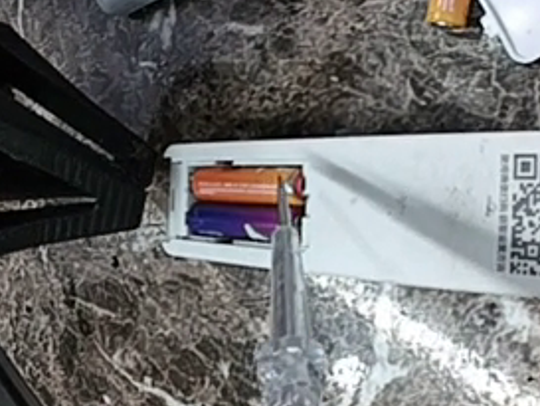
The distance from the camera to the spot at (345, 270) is 0.165 m.
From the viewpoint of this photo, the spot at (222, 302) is 0.225 m away.
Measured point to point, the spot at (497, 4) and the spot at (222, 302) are 0.129 m apart.
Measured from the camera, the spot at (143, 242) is 0.254 m away.
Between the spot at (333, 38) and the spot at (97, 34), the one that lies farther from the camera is the spot at (97, 34).
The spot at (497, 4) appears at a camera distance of 0.155 m.
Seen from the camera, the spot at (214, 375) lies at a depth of 0.229 m.
